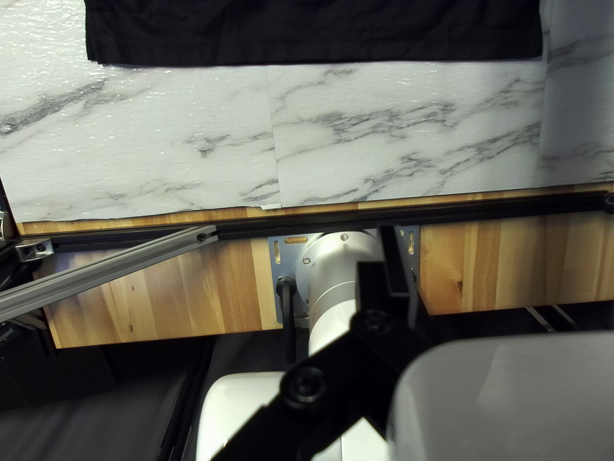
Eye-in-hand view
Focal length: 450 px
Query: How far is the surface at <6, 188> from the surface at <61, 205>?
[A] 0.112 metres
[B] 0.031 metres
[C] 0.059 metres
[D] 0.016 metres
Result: [C]
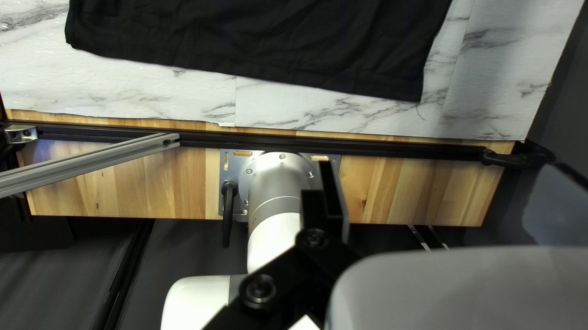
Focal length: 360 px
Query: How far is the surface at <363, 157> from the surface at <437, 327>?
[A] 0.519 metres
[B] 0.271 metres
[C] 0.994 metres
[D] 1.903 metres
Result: [A]
